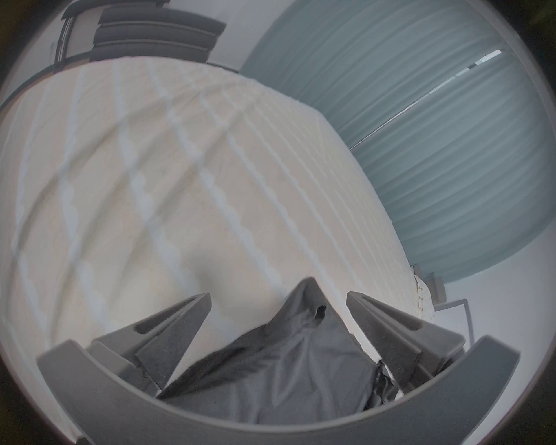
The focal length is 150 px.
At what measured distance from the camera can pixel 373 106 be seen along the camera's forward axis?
0.878 m

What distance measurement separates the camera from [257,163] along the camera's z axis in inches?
9.09

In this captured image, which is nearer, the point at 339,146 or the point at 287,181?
the point at 287,181

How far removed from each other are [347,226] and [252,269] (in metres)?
0.283

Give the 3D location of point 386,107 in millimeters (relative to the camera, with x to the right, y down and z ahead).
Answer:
(856, -897, 827)

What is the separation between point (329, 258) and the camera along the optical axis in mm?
250

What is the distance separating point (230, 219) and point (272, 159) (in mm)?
155

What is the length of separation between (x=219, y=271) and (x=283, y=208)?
132 millimetres

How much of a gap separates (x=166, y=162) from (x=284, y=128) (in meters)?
0.326

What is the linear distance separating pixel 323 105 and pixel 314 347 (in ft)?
5.163

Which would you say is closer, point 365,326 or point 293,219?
point 365,326

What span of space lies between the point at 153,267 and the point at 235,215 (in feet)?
0.328

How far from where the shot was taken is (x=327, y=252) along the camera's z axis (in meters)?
0.254

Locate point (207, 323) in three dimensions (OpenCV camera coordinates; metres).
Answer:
(-0.060, 0.088, 0.108)

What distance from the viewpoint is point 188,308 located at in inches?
2.63

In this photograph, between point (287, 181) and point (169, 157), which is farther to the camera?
point (287, 181)

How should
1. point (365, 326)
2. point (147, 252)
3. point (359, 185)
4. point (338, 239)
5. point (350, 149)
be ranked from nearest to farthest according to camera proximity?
1. point (365, 326)
2. point (147, 252)
3. point (338, 239)
4. point (359, 185)
5. point (350, 149)

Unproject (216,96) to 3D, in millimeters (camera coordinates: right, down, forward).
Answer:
(-125, -259, 240)

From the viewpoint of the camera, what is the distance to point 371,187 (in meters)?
0.844

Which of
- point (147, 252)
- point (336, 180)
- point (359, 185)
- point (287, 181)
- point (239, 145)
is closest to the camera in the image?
point (147, 252)

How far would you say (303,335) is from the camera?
0.153 metres

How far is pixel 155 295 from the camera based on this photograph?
0.092 m

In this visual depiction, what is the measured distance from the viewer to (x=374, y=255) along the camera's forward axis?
1.351ft
